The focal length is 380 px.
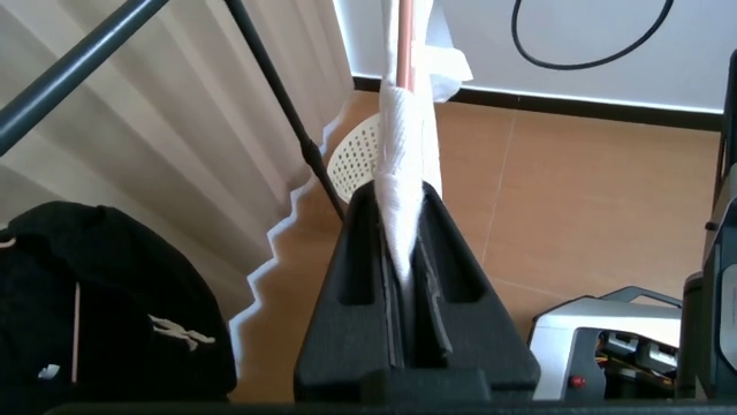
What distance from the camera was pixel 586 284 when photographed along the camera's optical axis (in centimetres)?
126.0

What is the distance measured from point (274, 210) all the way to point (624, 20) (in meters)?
1.417

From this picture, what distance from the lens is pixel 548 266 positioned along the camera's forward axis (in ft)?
4.347

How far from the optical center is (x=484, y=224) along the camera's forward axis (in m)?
1.473

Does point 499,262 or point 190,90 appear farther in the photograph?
point 499,262

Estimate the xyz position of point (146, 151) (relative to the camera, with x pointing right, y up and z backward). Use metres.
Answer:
(-0.530, 0.136, -0.905)

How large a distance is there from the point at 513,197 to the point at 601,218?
316mm

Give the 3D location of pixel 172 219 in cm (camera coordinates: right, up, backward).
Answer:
(-53.4, -3.3, -103.2)

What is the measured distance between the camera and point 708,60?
48.67 inches

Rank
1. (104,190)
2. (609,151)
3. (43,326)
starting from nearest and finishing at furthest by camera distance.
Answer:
(43,326)
(104,190)
(609,151)

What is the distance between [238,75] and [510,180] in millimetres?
1103

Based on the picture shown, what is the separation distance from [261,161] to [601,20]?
4.185 ft

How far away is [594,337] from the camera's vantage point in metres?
0.984

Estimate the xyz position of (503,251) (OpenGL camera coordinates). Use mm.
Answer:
(519, -165, -1395)

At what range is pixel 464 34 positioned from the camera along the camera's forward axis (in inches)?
61.40

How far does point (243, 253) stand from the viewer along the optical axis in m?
1.395

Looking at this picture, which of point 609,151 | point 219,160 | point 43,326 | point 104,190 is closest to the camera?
point 43,326

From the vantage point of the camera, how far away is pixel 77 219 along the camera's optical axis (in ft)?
1.513

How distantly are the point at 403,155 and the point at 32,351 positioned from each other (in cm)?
45.8

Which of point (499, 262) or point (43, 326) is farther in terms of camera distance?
point (499, 262)

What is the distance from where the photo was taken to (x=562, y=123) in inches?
63.51

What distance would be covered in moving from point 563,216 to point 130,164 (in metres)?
1.408

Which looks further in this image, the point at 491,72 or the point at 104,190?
the point at 491,72
